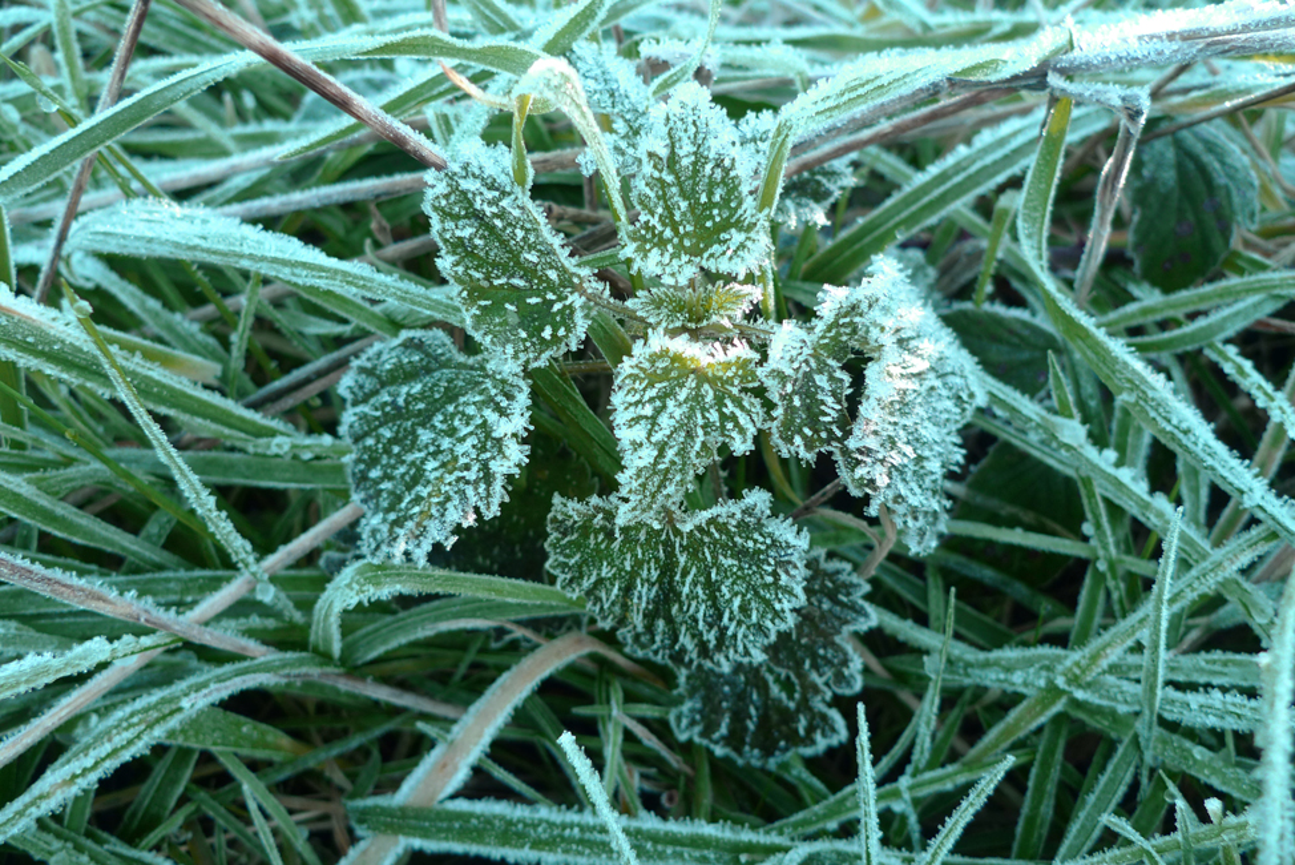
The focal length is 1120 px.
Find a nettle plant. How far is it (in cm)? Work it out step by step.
Location: (665, 397)
Endpoints: (479, 93), (840, 737)
Apparent span = sqrt((840 - 479)**2 + (737 - 93)**2) = 738 px
Actual span ~ 12.0 cm
Depth = focal length * actual span / apparent span = 1120 * 12.0 / 738 = 18.2 cm
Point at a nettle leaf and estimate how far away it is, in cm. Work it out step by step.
Location: (682, 575)
Endpoints: (549, 556), (802, 594)
Apparent span = sqrt((802 - 549)**2 + (594 - 556)**2) = 256 px
Actual span ~ 4.3 cm
Depth = focal length * actual span / apparent span = 1120 * 4.3 / 256 = 18.8 cm
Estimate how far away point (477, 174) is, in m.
0.18
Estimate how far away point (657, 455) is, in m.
0.17
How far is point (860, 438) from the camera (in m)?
0.17
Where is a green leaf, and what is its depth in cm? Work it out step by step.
Location: (253, 254)
Endpoints: (77, 220), (460, 313)
Apparent span = sqrt((460 - 77)**2 + (313 - 220)**2) = 394 px
Actual span ~ 7.3 cm
Depth = focal length * actual span / apparent span = 1120 * 7.3 / 394 = 20.8 cm
